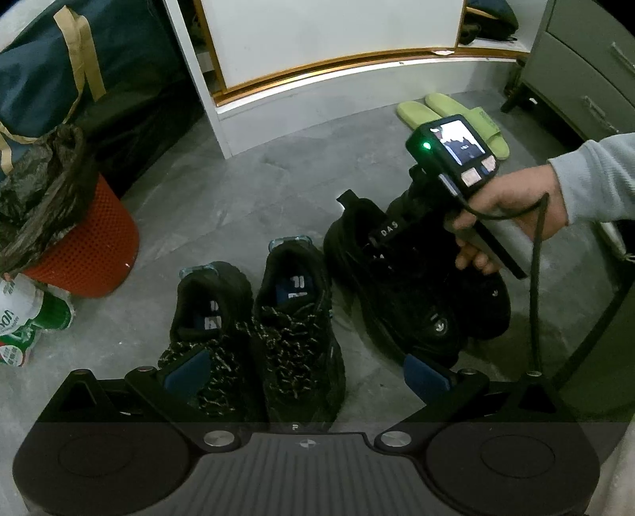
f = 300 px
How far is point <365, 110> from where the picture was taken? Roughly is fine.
The z-distance from the camera to point <365, 110> is 22 in.
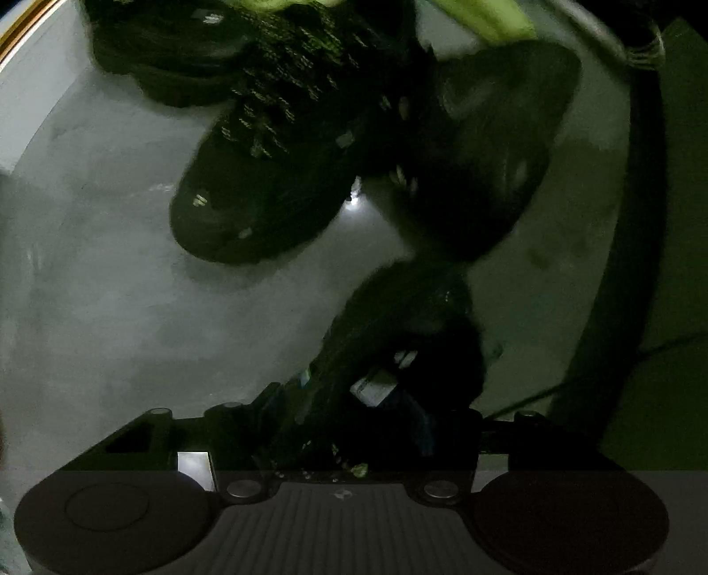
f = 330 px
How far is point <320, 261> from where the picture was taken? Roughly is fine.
The z-distance from the camera to point <320, 261> is 10 in.
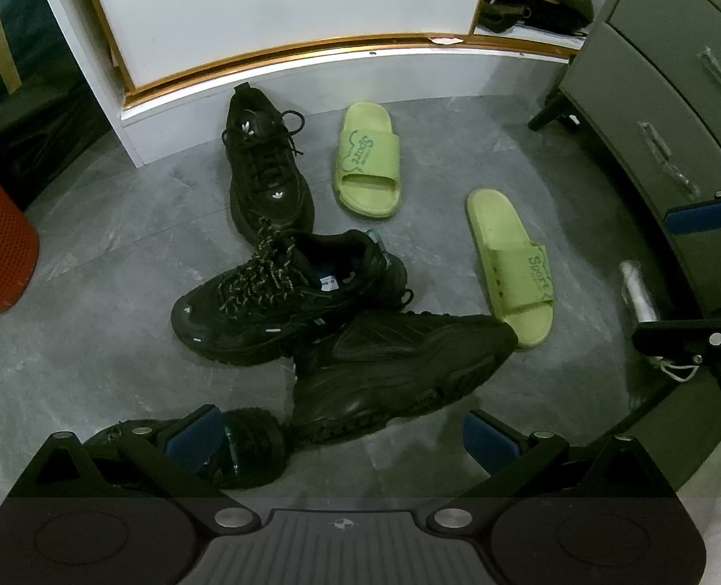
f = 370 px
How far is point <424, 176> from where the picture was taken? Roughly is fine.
The z-distance from the camera to point <424, 176> is 22 in.
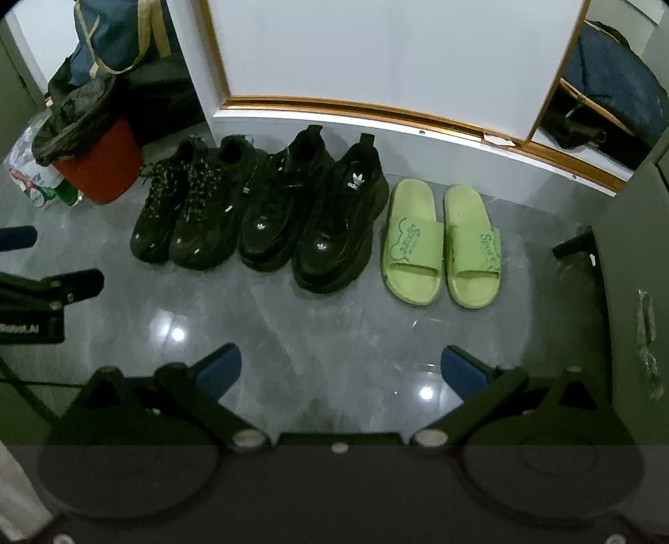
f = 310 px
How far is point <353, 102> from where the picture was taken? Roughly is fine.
The z-distance from the camera to point <353, 102> is 19 in.
